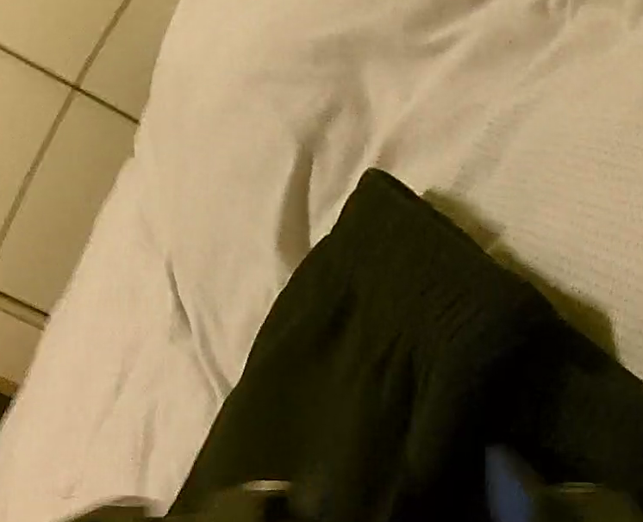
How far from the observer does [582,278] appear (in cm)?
17.7

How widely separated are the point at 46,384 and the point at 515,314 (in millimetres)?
1058

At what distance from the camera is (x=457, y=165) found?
274mm

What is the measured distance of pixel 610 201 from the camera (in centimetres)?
18.3

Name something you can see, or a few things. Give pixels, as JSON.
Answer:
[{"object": "trousers", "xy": [417, 334]}]

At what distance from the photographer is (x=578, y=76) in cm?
22.6

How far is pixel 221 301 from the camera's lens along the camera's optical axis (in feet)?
1.389

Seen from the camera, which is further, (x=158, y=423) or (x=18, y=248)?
(x=18, y=248)

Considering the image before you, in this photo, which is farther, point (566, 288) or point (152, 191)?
point (152, 191)

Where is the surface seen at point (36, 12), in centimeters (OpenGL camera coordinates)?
(-104.8, 90.8, -204.0)

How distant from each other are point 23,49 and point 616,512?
2.424m

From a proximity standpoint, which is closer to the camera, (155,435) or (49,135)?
(155,435)

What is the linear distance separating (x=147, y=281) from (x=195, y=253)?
0.686 ft

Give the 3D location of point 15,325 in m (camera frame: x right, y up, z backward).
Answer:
(-1.178, -0.217, -2.254)

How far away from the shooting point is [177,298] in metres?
0.569

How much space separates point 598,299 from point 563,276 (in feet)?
0.070

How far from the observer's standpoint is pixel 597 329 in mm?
159

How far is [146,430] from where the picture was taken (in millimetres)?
512
